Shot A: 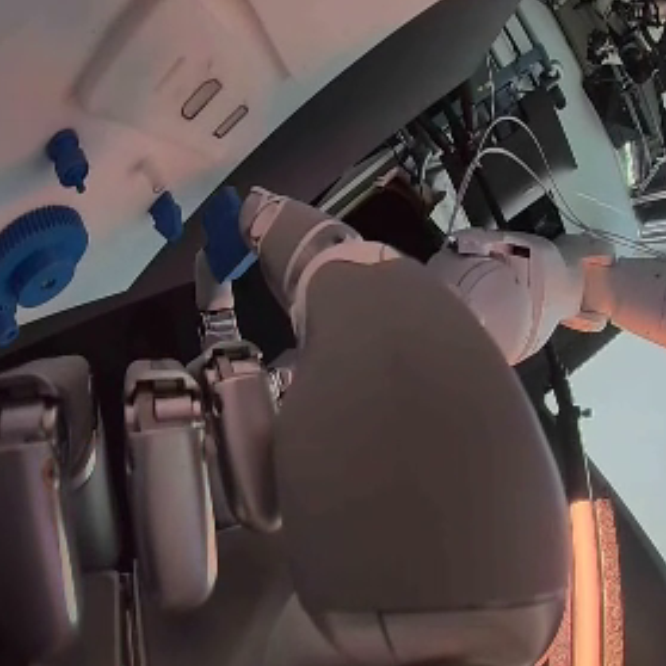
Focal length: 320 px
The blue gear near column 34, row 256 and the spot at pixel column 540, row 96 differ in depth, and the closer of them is the blue gear near column 34, row 256.
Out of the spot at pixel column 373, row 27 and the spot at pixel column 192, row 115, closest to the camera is the spot at pixel column 192, row 115.
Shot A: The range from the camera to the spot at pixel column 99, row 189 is 142 millimeters.
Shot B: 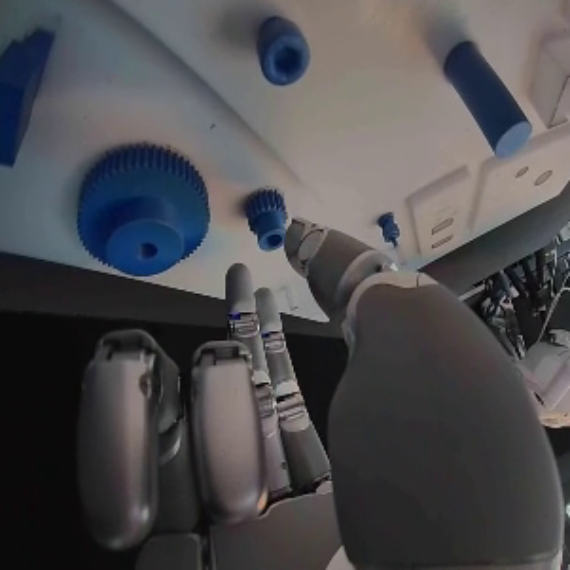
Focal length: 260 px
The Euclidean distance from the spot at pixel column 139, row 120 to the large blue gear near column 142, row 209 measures 28 millimeters.
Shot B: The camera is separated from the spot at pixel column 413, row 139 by 127 millimeters.
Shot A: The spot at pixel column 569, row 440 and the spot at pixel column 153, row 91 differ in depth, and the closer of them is the spot at pixel column 153, row 91.
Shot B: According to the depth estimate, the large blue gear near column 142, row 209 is 100 millimeters from the camera.
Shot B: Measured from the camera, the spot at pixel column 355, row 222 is 193 millimeters away.
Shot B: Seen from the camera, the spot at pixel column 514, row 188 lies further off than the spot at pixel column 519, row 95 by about 82 millimeters.
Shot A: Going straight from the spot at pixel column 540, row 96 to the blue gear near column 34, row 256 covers 1632 millimeters.
